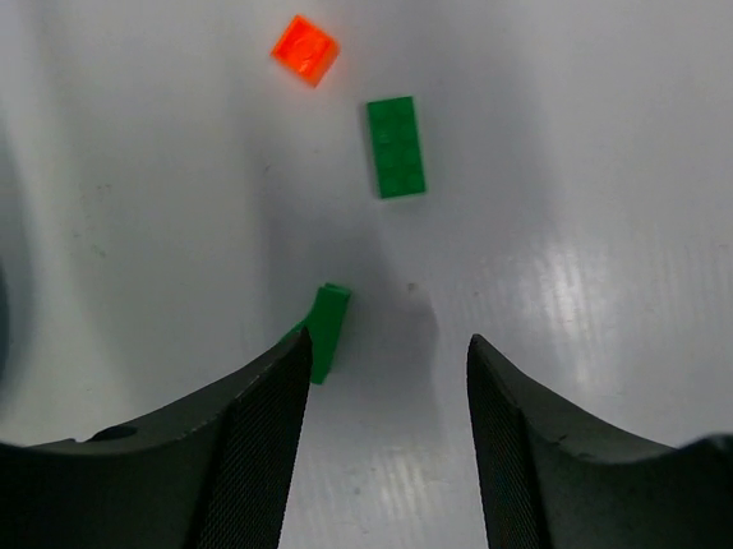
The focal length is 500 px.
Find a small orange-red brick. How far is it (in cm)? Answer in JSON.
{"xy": [304, 50], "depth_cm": 15.9}
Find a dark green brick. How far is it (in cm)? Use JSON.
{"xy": [326, 333], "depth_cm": 16.3}
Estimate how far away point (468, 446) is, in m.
0.180
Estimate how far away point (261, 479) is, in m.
0.105
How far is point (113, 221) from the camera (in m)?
0.170
